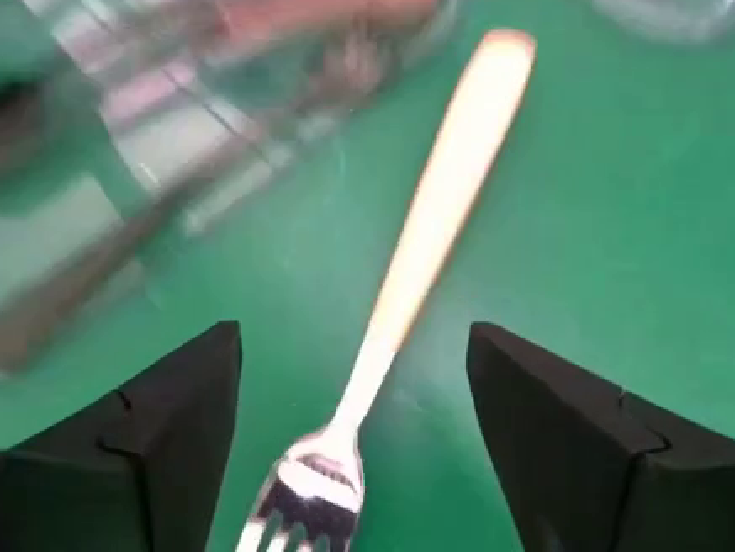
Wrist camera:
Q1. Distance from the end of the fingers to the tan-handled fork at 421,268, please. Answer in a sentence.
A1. The fingertips are 6 cm from the tan-handled fork at 421,268.

